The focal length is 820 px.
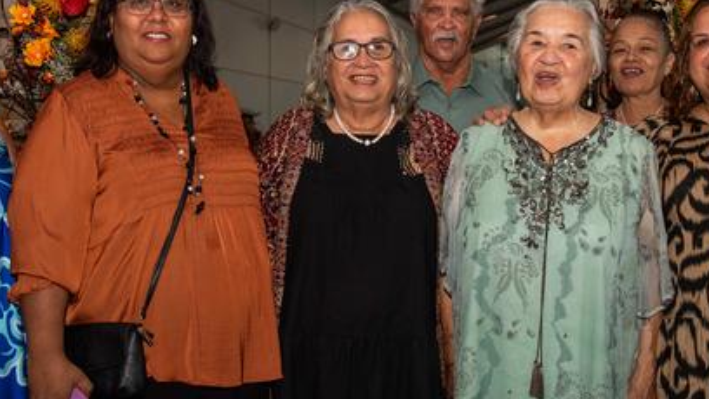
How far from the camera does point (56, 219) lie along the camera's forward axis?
7.01 ft

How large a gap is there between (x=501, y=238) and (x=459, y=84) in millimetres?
1442

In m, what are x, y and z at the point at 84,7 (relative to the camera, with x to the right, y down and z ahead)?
(-0.83, -0.59, 2.49)

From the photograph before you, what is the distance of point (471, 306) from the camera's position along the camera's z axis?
2.43 meters

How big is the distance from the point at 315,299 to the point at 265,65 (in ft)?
35.9

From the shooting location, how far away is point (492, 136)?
2.52m

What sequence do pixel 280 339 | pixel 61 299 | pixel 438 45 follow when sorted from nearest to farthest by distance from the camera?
pixel 61 299 < pixel 280 339 < pixel 438 45

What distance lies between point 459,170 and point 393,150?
253 millimetres

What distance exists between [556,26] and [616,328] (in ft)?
2.93

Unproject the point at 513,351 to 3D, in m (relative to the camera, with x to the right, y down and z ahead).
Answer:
(0.46, 0.43, 2.38)

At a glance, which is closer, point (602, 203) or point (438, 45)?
point (602, 203)

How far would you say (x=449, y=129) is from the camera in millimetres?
2885

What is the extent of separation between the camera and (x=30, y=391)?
2.22 metres

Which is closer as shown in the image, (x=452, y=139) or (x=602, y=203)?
(x=602, y=203)

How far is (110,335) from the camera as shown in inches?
85.6

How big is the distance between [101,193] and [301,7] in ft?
40.1

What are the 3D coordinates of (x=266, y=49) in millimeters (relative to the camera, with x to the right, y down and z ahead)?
(-1410, -2415, 13127)

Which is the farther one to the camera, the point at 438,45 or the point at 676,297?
the point at 438,45

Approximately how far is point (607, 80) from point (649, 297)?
1522 millimetres

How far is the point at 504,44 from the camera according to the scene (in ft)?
9.26

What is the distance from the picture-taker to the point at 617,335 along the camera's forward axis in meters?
2.37

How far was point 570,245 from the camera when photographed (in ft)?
7.69

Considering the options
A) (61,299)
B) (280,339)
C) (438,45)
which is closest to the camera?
(61,299)
